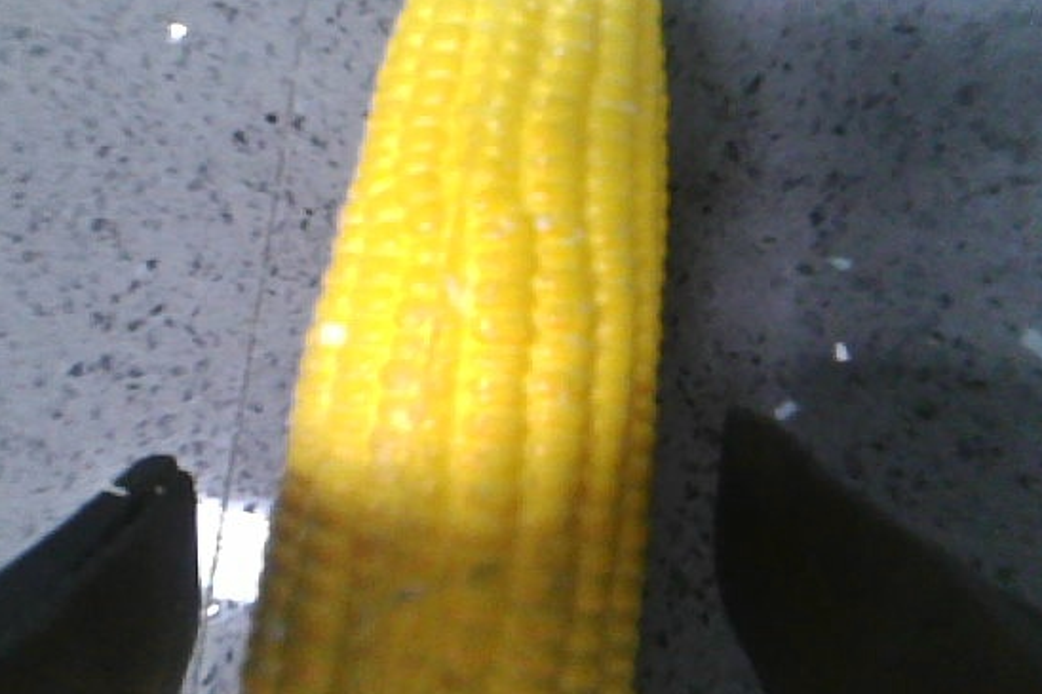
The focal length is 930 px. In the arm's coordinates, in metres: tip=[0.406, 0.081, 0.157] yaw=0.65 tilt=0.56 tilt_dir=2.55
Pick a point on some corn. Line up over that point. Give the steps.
Corn: pixel (457, 567)
Going straight down, the gripper lands at: (468, 518)
Error right in the image ≈ 0.001 m
Error up in the image ≈ -0.004 m
Image right, in the arm's axes = (cos(yaw), sin(yaw)) = (cos(0.65), sin(0.65)) = (0.796, 0.605)
Image up, in the arm's axes = (-sin(yaw), cos(yaw)) = (-0.605, 0.796)
Move = error right × image right + error up × image up = 0.001 × (0.796, 0.605) + (-0.004) × (-0.605, 0.796) = (0.003, -0.003) m
New position = tip + move = (0.406, 0.081) + (0.003, -0.003) = (0.409, 0.078) m
Distance to move = √(0.003² + (-0.003)²) = 0.004 m
Already lined up (within 0.02 m)? 0.004 < 0.02, so yes
